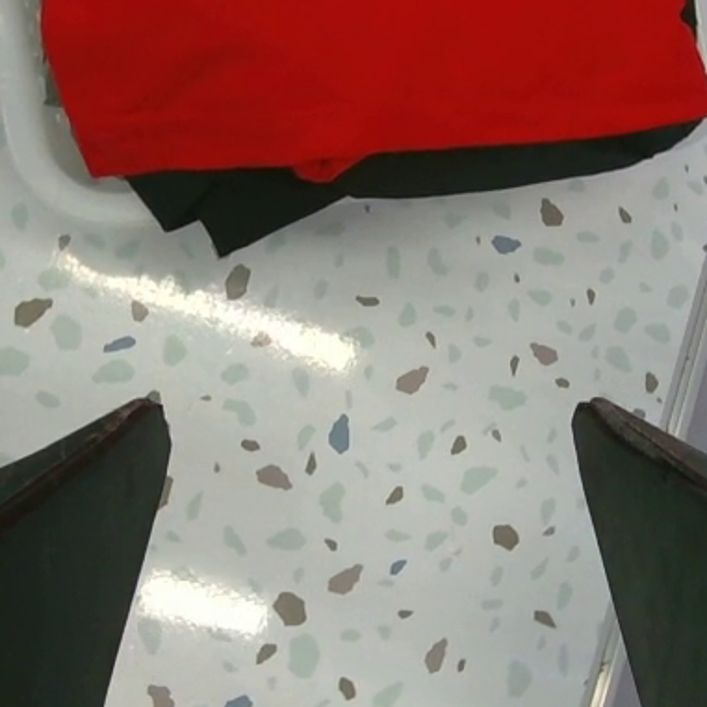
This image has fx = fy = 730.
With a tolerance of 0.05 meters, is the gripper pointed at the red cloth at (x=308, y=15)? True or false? true
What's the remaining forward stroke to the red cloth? 0.16 meters
